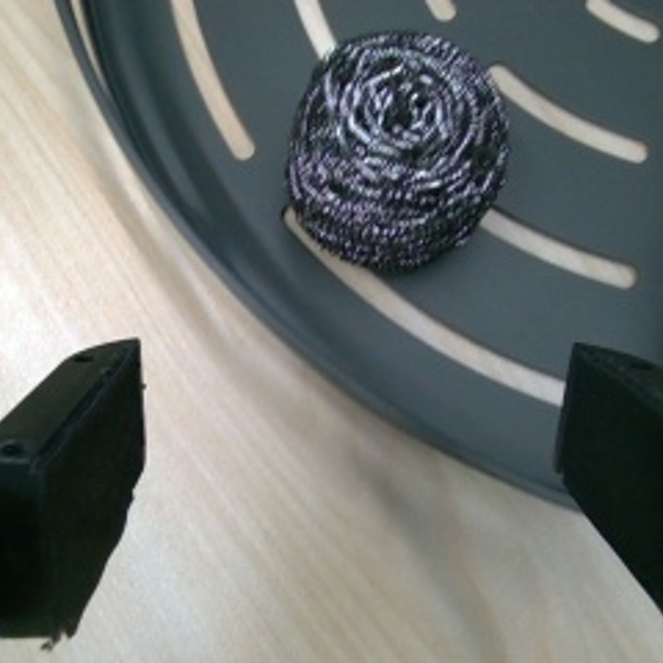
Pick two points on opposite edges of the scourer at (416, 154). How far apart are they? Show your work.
True size ≈ 5.7 cm
Opposite edges: (291, 130), (502, 172)
Size in the image = sqrt((502 - 291)^2 + (172 - 130)^2) = 215 px
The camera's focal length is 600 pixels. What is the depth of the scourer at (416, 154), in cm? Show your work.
Depth = focal length * true size / size in the image = 600 * 5.7 / 215 = 15.9 cm
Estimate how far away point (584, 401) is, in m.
0.09
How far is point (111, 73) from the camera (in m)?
0.20
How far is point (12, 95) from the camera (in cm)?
20.1
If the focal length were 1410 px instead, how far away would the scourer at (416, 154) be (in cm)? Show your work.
Depth = focal length * true size / size in the image = 1410 * 5.7 / 215 = 37.4 cm
